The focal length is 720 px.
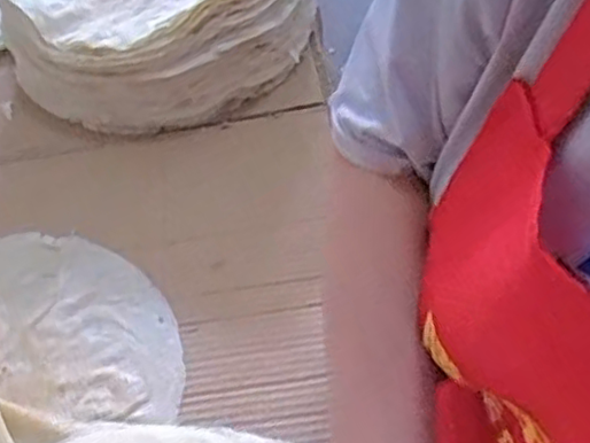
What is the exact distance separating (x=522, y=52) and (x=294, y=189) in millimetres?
441

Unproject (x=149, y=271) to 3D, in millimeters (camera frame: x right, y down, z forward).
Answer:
(-135, 46, 656)

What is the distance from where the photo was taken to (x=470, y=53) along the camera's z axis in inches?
11.31

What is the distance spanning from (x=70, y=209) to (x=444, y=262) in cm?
49.2

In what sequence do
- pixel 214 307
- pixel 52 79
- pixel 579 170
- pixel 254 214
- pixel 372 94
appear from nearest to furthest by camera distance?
pixel 579 170, pixel 372 94, pixel 214 307, pixel 254 214, pixel 52 79

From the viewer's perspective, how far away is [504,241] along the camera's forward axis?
27.8cm

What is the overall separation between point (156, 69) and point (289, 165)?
0.556ft

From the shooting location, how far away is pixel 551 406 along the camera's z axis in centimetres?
26.6

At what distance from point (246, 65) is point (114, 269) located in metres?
0.265

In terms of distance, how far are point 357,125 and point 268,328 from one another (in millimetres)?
284

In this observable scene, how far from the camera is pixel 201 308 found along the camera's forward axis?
62.7 cm

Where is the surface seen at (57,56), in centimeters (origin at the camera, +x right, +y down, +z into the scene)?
(-25.1, -17.5, 73.2)

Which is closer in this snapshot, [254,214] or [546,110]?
[546,110]

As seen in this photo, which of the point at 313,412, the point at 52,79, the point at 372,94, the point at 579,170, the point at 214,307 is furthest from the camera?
the point at 52,79

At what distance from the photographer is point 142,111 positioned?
76.1 cm

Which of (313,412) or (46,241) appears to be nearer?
(313,412)

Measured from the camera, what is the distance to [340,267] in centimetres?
38.1

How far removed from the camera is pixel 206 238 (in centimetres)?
67.8

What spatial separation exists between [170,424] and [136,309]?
121 mm

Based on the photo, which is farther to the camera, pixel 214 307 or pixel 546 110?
pixel 214 307

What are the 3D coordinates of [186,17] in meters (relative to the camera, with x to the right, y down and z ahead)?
(-0.107, -0.201, 0.692)

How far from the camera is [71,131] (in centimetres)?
79.5

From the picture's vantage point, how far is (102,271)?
65.7 cm
